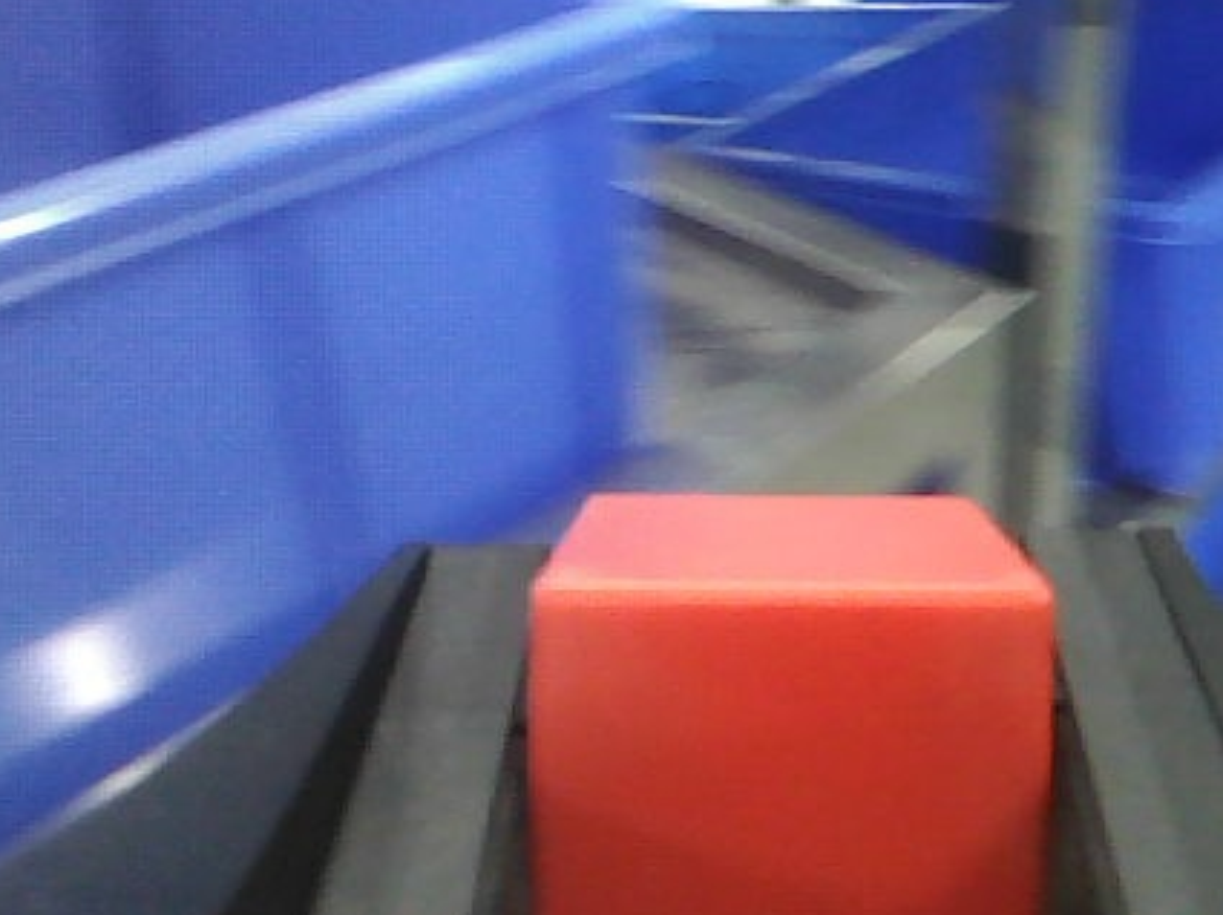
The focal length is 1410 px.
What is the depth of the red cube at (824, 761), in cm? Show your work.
True span ≈ 3.5 cm
Endpoints: (528, 761), (1051, 761)
Apparent span = 1051 - 528 = 523 px
Depth = focal length * true span / apparent span = 1410 * 3.5 / 523 = 9.4 cm
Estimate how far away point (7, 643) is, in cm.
32.7
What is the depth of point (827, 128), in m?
1.061
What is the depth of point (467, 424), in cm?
41.2
